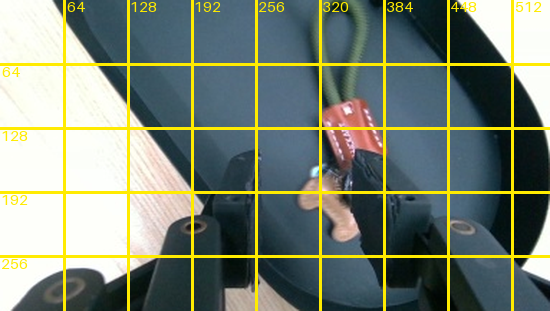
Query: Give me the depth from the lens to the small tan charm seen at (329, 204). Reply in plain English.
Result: Its depth is about 6.5 inches.
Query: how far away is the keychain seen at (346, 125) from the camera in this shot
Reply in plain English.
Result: The depth is 6.3 inches.
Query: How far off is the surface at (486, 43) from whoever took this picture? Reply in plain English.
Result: Approximately 5.8 inches.
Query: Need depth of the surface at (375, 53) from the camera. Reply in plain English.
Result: I'd estimate 6.9 inches.
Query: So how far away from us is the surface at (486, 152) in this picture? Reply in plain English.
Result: The depth is 6.8 inches.
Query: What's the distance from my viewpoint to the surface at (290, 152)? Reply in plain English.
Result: About 6.8 inches from the camera.
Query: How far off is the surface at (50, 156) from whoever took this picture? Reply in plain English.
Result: Around 6.7 inches.
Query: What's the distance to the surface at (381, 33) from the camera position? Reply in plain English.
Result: Somewhere near 7.0 inches.
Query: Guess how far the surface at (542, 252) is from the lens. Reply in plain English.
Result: Maybe 6.7 inches.
